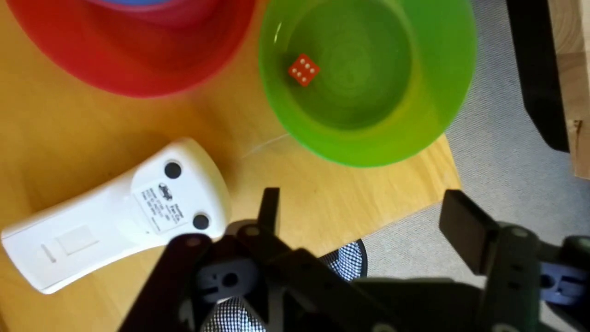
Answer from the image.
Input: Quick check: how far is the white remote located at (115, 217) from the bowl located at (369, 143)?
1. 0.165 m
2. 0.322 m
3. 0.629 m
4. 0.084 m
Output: 1
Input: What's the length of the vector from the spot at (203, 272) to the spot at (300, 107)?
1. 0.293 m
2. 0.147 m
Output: 2
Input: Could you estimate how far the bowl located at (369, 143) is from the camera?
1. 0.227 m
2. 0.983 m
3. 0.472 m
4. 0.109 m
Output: 1
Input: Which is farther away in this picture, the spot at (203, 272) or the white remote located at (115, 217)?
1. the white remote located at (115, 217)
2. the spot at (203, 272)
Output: 1
